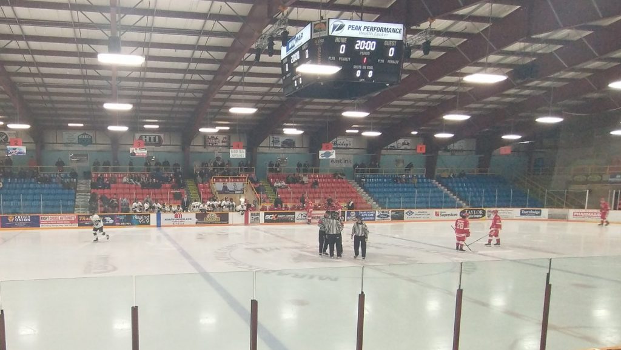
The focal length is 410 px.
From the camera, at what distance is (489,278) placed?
5.73m

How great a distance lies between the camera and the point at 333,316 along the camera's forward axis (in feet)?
16.8

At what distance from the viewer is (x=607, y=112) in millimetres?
21672

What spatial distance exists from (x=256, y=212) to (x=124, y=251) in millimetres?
9429

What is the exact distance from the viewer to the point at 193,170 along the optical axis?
1204 inches

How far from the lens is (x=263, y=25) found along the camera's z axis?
1209cm

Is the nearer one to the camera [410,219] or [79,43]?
[79,43]

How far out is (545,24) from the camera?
1246 cm

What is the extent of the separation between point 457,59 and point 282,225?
11.8 m

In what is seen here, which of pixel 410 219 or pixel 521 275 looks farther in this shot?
pixel 410 219

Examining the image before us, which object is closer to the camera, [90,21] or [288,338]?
[288,338]

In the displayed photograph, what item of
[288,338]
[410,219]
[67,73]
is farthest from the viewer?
[410,219]

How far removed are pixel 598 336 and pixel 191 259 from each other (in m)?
9.92

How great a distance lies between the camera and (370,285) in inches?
197

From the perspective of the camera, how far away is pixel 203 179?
2806 centimetres

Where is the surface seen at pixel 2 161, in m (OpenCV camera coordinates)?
(-20.22, -0.87, 26.62)

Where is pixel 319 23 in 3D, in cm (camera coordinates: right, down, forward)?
(21, -345, 925)

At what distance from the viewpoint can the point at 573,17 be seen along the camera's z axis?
467 inches

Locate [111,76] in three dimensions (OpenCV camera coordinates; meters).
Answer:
(-9.09, -4.52, 18.58)

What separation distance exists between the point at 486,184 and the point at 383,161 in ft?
27.7

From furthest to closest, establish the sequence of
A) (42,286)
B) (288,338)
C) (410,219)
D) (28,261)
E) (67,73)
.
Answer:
(410,219) → (67,73) → (28,261) → (288,338) → (42,286)

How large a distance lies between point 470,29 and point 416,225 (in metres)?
11.3

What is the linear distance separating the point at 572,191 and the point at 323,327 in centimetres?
2532
